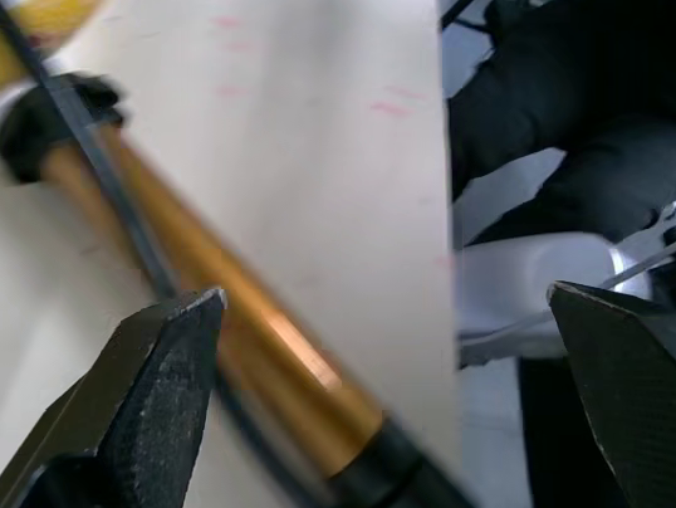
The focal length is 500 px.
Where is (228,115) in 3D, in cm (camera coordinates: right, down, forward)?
(-4.9, -6.1, 21.8)

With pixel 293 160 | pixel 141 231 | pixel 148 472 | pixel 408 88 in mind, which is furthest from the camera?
pixel 408 88

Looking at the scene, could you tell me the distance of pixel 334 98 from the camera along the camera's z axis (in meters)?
0.248

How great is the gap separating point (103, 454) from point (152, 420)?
1.1 cm

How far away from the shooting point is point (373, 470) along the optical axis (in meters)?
0.137

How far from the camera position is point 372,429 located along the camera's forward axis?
0.140 meters

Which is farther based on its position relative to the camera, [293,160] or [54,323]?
[293,160]

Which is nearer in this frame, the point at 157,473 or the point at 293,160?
the point at 157,473

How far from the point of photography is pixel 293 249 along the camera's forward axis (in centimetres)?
19.3

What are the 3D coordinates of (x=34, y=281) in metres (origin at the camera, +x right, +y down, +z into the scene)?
(-0.094, 0.008, 0.153)

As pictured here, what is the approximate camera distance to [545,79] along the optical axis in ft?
2.783

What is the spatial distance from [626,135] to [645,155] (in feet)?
0.152

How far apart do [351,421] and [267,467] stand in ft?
0.099

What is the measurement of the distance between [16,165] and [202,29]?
122mm

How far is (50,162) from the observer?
15.6 cm

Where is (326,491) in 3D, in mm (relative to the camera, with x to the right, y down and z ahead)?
(-3, 68, 141)

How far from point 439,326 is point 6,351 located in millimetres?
147

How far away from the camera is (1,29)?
0.122 m

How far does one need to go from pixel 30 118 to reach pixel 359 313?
0.127 m

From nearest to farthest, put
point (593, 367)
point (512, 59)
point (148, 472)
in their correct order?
point (148, 472), point (593, 367), point (512, 59)

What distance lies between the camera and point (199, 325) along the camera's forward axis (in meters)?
0.089

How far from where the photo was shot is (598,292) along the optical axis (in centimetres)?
9.1

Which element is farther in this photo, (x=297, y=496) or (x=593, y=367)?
(x=297, y=496)
